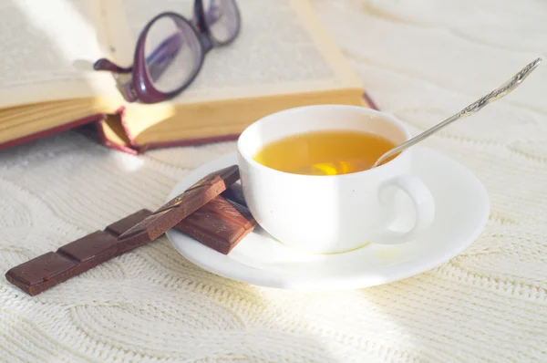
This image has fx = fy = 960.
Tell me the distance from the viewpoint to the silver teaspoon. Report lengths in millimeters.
435mm
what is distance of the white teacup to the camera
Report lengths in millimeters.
445mm
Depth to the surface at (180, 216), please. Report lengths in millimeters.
467mm
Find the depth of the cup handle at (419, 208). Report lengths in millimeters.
445mm
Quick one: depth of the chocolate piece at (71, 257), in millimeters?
491mm
